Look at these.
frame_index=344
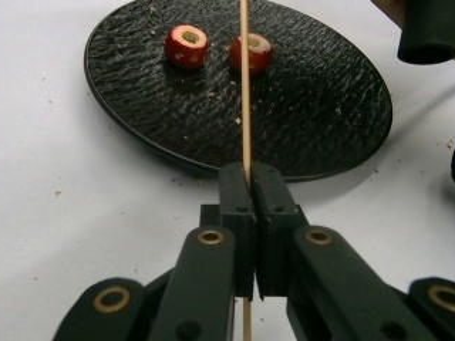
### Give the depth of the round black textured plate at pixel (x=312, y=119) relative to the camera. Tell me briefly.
Depth: 20.4 centimetres.

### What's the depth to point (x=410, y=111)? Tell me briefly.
It's roughly 25.3 centimetres from the lens.

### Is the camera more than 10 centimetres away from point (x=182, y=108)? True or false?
true

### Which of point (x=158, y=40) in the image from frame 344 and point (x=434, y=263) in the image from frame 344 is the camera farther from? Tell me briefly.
Probably point (x=158, y=40) in the image from frame 344.

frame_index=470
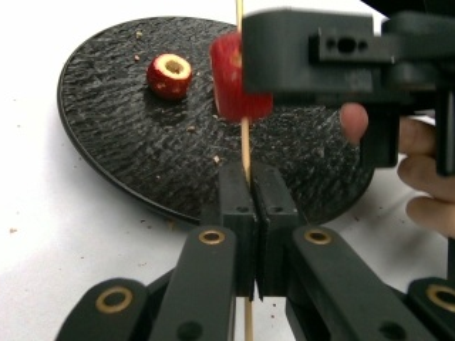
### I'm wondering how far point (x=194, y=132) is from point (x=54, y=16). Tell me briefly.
Close to 17.8 centimetres.

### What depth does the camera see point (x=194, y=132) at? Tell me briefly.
It's about 19.3 centimetres away.

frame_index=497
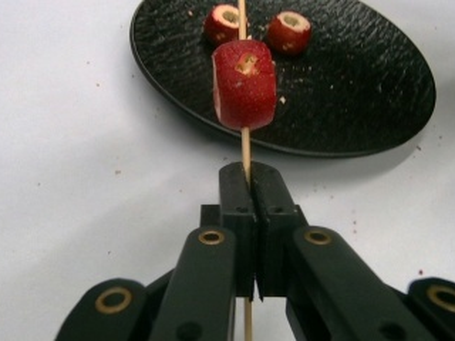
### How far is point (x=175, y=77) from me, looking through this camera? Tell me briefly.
That's 18.0 centimetres.

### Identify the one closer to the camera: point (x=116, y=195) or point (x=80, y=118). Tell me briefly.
The closer one is point (x=116, y=195).

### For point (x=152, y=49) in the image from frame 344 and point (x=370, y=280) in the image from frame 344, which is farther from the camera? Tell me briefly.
Point (x=152, y=49) in the image from frame 344 is farther.

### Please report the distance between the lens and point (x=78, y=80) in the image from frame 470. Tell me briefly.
That's 18.1 centimetres.

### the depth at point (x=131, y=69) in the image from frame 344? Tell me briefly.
Around 19.7 centimetres.

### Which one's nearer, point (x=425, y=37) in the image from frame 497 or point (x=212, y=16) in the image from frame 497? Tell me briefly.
Closer: point (x=212, y=16) in the image from frame 497

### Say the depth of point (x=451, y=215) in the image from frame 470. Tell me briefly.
The depth is 13.4 centimetres.

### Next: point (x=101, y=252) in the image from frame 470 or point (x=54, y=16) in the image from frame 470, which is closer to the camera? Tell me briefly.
Point (x=101, y=252) in the image from frame 470 is in front.

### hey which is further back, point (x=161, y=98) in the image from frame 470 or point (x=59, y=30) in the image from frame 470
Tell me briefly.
Point (x=59, y=30) in the image from frame 470 is more distant.

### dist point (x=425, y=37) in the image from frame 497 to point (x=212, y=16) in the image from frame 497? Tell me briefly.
Close to 21.9 centimetres.

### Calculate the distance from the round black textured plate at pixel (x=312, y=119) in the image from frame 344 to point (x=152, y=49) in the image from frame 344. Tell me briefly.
It's about 12.2 centimetres.

